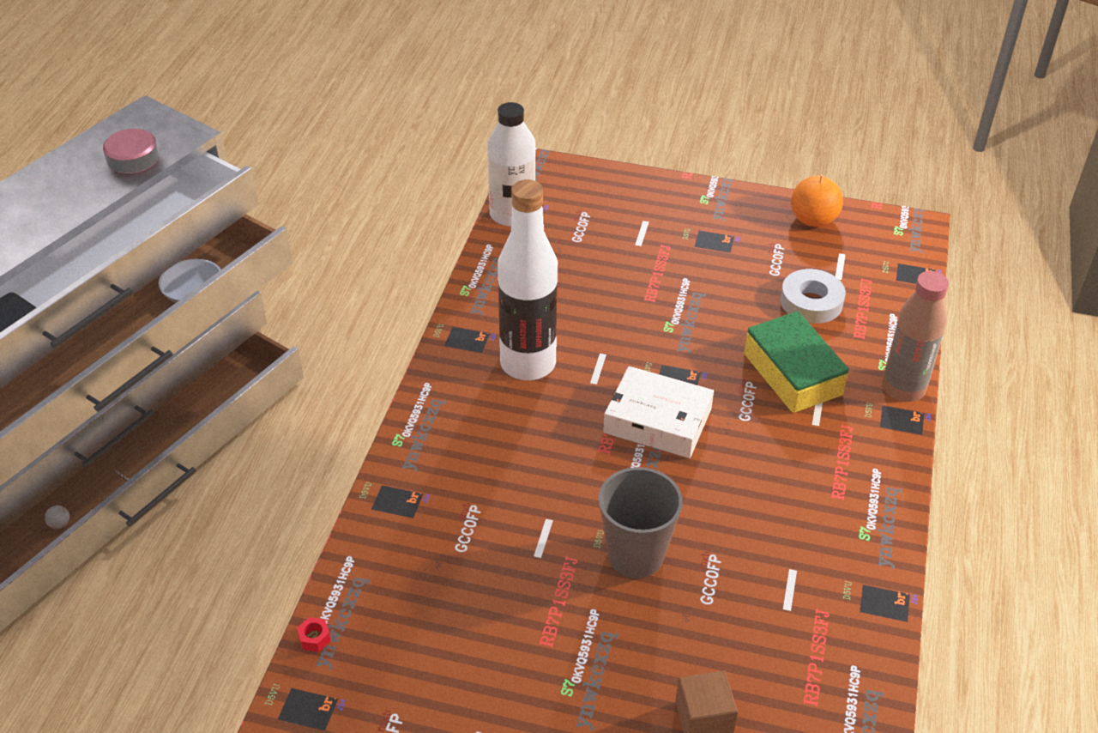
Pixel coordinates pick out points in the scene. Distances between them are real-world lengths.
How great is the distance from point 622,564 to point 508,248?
330 millimetres

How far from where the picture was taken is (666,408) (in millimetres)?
1355

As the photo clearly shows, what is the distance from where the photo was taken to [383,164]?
120.33 inches

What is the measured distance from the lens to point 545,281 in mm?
1333

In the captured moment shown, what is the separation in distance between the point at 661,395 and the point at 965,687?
1.030 m

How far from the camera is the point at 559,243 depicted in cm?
158.3

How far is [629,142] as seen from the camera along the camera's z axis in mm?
3124

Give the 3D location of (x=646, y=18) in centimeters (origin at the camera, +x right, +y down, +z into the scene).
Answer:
(25.5, -91.2, 351.2)

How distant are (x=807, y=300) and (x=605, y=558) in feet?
1.355

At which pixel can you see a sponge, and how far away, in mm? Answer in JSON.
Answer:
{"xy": [796, 361], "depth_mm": 1390}

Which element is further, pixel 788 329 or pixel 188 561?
pixel 188 561

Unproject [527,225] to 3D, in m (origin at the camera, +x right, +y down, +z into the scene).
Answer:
(-0.020, -0.136, 1.293)

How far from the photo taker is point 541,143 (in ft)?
10.226

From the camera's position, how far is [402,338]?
265.3 centimetres

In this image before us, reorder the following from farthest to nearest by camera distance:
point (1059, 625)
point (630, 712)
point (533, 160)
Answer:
point (1059, 625) → point (533, 160) → point (630, 712)

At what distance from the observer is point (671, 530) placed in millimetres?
1198

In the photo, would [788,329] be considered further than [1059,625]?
No

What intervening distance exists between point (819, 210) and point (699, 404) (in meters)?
0.347
